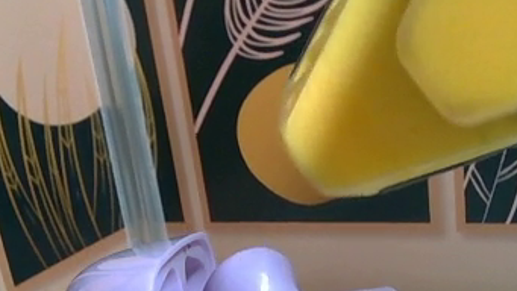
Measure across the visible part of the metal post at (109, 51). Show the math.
Real size: about 5.8 cm
Edges: (91, 55), (134, 46)
Size in the image = sqrt((134 - 91)^2 + (55 - 46)^2) = 44 px
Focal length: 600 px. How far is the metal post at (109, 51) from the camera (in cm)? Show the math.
Distance = focal length * real size / size in the image = 600 * 5.8 / 44 = 79.1 cm
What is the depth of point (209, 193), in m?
0.837
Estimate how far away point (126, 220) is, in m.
0.860
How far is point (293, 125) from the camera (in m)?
0.111
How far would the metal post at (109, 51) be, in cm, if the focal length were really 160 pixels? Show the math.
Distance = focal length * real size / size in the image = 160 * 5.8 / 44 = 21.1 cm
